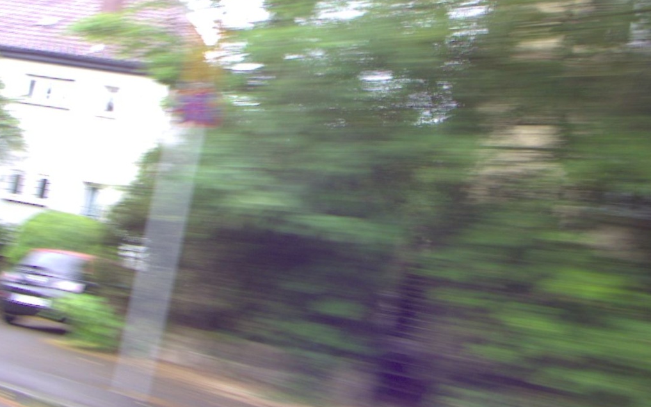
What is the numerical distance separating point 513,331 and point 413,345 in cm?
570

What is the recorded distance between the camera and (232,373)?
325 inches

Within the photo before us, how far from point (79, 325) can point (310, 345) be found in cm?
351

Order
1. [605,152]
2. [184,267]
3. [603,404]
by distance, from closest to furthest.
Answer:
[605,152]
[603,404]
[184,267]

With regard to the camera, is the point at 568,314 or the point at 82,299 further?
the point at 82,299

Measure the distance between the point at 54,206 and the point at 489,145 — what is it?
51.7 feet

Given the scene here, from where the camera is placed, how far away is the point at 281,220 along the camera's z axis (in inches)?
260

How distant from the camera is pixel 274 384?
7.90 m

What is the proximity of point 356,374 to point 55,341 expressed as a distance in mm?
5303

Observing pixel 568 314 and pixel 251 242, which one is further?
pixel 251 242

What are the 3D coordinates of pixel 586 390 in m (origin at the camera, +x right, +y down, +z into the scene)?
(2.76, 1.90, 6.54)

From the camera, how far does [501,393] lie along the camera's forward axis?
6.55 meters

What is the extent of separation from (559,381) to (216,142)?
493 cm

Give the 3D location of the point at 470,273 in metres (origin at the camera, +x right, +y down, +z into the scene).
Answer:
(1.57, 0.74, 6.83)

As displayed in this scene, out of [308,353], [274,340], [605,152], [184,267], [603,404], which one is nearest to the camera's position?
[605,152]

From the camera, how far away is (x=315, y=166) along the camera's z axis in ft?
20.8

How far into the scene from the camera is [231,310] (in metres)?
8.15

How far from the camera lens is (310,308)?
7.68 m

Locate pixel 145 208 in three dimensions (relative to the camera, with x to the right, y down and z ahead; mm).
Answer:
(-2559, 71, 9003)

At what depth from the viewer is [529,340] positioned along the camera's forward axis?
6.91 meters

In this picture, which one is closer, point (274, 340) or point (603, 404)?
point (603, 404)

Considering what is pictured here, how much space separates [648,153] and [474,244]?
1.96 meters

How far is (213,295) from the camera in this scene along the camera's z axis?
8.35 meters
